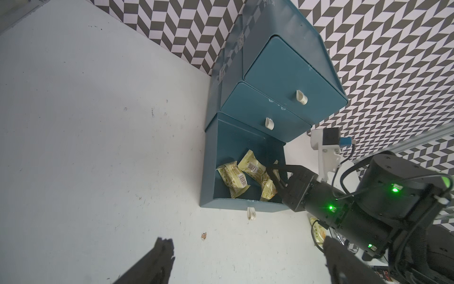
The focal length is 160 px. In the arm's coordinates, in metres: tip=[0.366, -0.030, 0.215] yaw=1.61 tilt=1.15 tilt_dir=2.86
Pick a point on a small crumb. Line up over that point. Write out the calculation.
Small crumb: pixel (203, 236)
Spot straight below the gripper: (160, 252)
Gap right in the image ≈ 0.067 m
Gap up in the image ≈ 0.025 m
Image right, in the arm's axes = (cos(yaw), sin(yaw)) = (cos(1.61), sin(1.61)) = (-0.039, 0.999)
Image up, in the arm's axes = (-sin(yaw), cos(yaw)) = (-0.999, -0.039)
Move = gap right × image right + gap up × image up = 0.067 × (-0.039, 0.999) + 0.025 × (-0.999, -0.039) = (-0.028, 0.066) m
Target = tip + move = (0.366, -0.030) + (-0.028, 0.066) = (0.338, 0.036) m
Length of the move = √((-0.028)² + 0.066²) = 0.072 m
Already lined up (within 0.02 m)? 0.072 ≥ 0.02, so no
